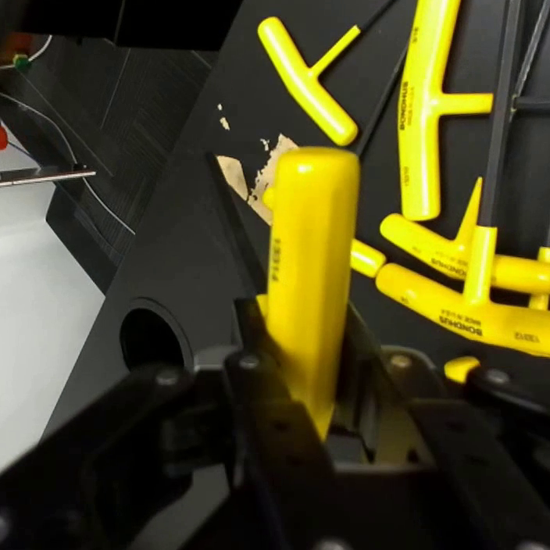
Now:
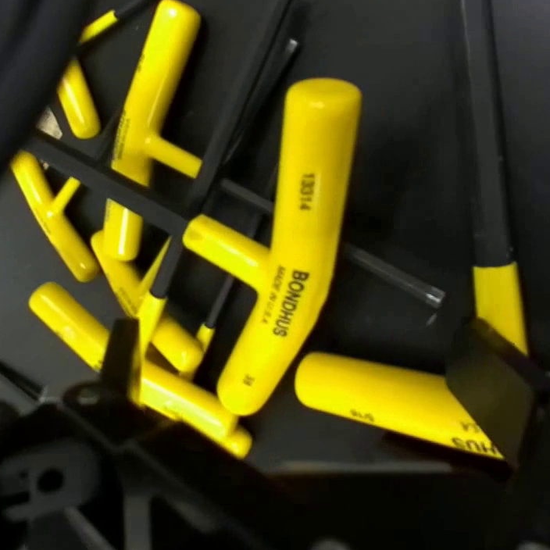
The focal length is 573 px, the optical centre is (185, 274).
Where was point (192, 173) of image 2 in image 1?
[486, 108]
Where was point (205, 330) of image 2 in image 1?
[546, 251]
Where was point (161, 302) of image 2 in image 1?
[492, 231]
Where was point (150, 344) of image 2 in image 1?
[492, 280]
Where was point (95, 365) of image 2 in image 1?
[447, 317]
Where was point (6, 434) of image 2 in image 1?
on the gripper
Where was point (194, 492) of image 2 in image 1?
on the gripper
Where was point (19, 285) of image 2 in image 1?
hidden
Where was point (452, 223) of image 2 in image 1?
out of view
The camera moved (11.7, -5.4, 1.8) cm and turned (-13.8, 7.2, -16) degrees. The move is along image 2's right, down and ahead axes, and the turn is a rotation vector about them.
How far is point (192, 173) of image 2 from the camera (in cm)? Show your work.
Same point in image 1: (486, 108)
Lens distortion: small
Corrected for the turn = (486, 108) rotated by (13.8, -7.2, 16) degrees = (474, 48)
Shift in x = 474 - 192 = 282 px
Pixels from centre = 474 - 185 = 289 px
Depth = (focal length · move right - pixels from centre · move ahead) / shift = (573 · 11.7 - 289 · 1.8) / 282 = (6704.1 - 520.2) / 282 = 6183.9 / 282 = 21.9 cm
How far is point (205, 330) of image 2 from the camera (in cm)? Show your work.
Same point in image 1: (546, 251)
Lens distortion: small
Corrected for the turn = (546, 251) rotated by (13.8, -7.2, 16) degrees = (470, 205)
Shift in x = 470 - 205 = 265 px
Pixels from centre = 470 - 185 = 285 px
Depth = (focal length · move right - pixels from centre · move ahead) / shift = (573 · 11.7 - 285 · 1.8) / 265 = (6704.1 - 513) / 265 = 6191.1 / 265 = 23.4 cm
